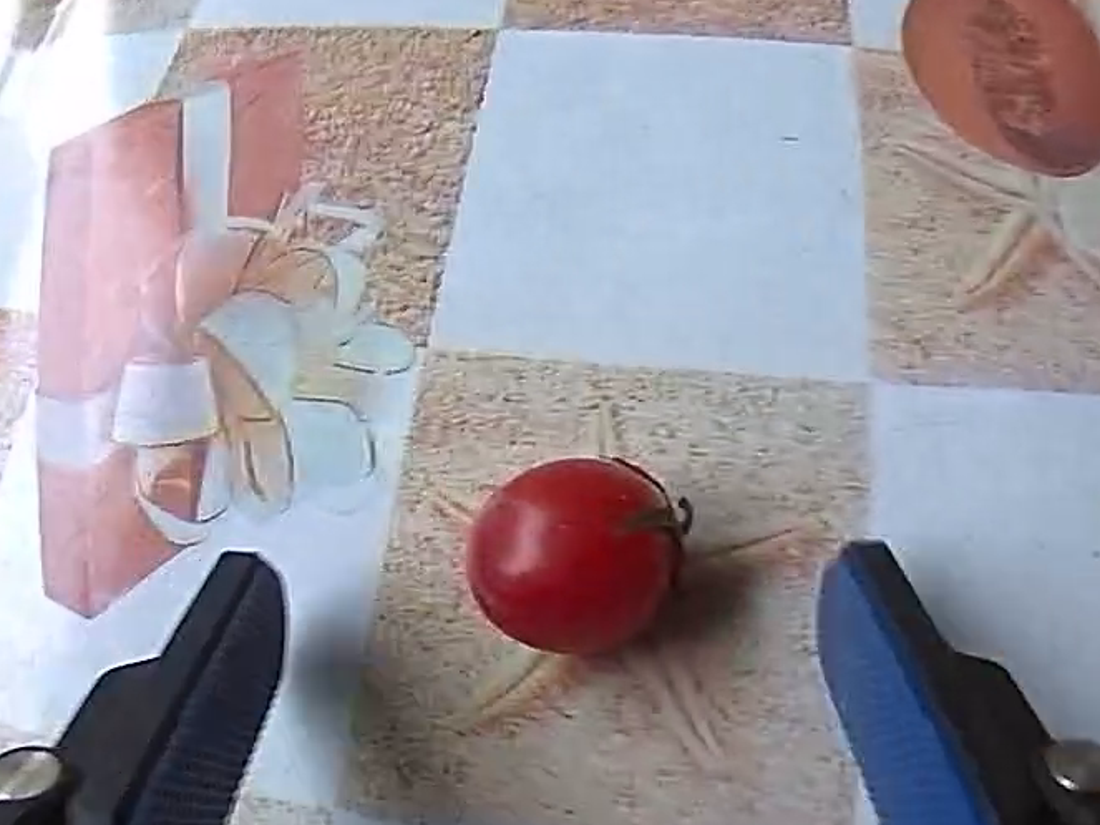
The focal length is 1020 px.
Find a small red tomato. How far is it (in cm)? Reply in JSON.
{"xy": [574, 555], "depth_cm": 11.0}
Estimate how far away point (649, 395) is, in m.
0.141
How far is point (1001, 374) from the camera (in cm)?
13.7
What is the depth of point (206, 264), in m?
0.159
